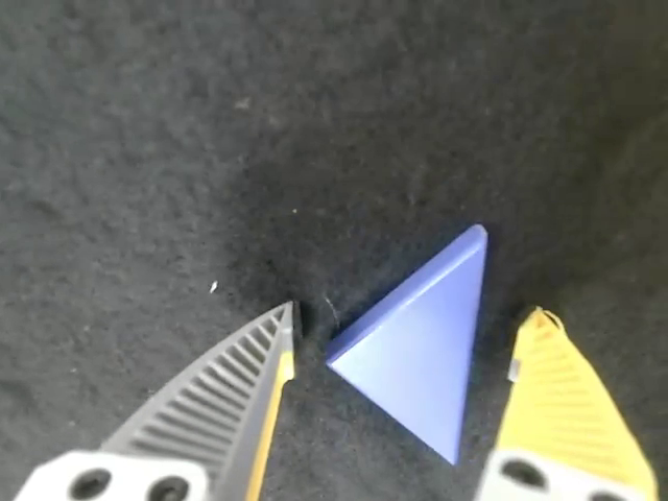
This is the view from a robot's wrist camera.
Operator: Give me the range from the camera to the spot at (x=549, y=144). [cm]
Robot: 10.1 centimetres
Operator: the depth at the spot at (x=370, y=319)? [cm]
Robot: 11.6 centimetres
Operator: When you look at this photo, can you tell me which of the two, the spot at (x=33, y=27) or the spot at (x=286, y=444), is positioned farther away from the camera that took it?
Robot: the spot at (x=286, y=444)
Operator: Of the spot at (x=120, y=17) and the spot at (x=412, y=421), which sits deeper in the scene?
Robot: the spot at (x=412, y=421)
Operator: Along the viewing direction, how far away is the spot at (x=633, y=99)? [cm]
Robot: 9.6 centimetres
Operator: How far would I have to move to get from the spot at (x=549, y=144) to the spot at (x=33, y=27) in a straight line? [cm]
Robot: 10.3 centimetres
